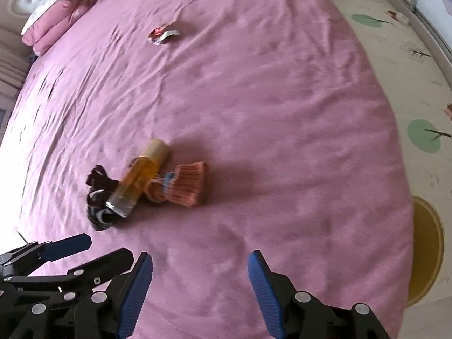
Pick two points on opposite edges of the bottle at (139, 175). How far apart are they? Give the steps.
Actual span ≈ 12.4 cm
Edges: (115, 212), (163, 141)
Span in the image = sqrt((163 - 115)^2 + (212 - 141)^2) = 86 px
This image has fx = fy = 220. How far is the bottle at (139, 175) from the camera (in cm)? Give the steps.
Distance from the camera = focal length * actual span / span in the image = 220 * 12.4 / 86 = 31.7 cm
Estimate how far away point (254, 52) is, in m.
0.285
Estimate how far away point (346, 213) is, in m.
0.208
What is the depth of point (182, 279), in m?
0.277
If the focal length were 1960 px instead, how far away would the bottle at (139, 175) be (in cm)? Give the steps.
Distance from the camera = focal length * actual span / span in the image = 1960 * 12.4 / 86 = 282.6 cm
